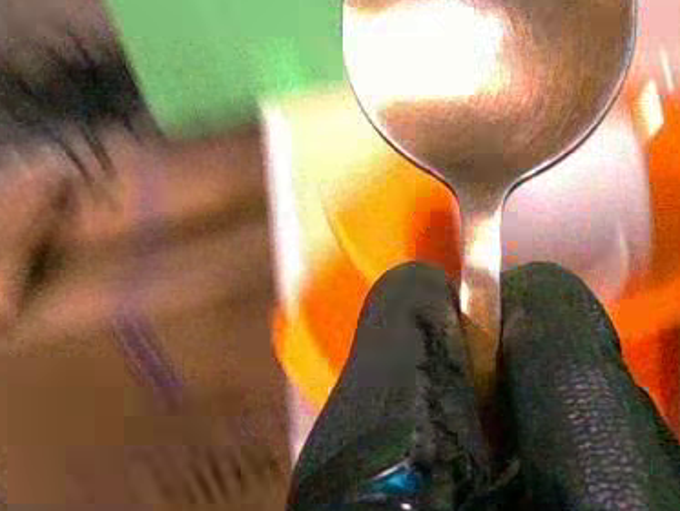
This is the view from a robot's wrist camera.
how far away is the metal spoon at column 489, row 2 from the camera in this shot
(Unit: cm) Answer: 10.8 cm.
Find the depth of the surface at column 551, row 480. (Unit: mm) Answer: 60 mm.
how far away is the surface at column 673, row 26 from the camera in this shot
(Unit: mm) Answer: 400 mm.
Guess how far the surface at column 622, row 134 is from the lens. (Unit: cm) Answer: 26.6 cm.
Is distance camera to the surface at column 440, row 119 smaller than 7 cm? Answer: No.
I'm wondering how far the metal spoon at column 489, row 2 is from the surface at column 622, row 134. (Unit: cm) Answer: 17.8 cm.
